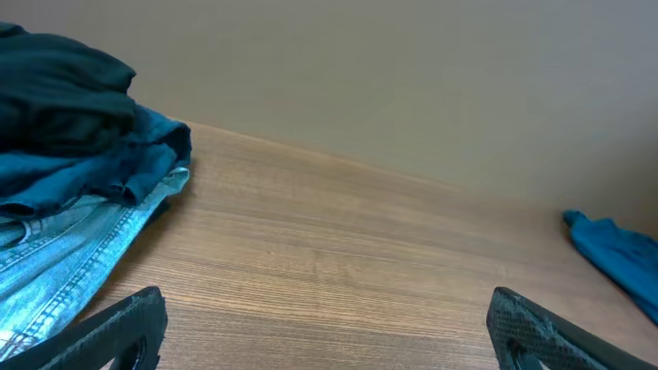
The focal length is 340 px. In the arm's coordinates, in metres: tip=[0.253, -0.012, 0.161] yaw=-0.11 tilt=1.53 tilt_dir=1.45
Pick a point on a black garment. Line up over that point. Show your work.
Black garment: at (67, 107)
Spot straight below the gripper: below the image
Gap right in the image ≈ -0.191 m
Gap up in the image ≈ 0.179 m
Image right, in the arm's axes = (cos(yaw), sin(yaw)) = (cos(-0.11), sin(-0.11)) = (0.994, -0.110)
Image up, in the arm's axes = (-sin(yaw), cos(yaw)) = (0.110, 0.994)
Move = gap right × image right + gap up × image up = -0.191 × (0.994, -0.110) + 0.179 × (0.110, 0.994) = (-0.170, 0.199) m
Goal = tip + move = (0.253, -0.012) + (-0.170, 0.199) = (0.083, 0.187) m
Distance to move = √((-0.170)² + 0.199²) = 0.262 m
Lined up to begin with (within 0.02 m)? 0.262 ≥ 0.02, so no
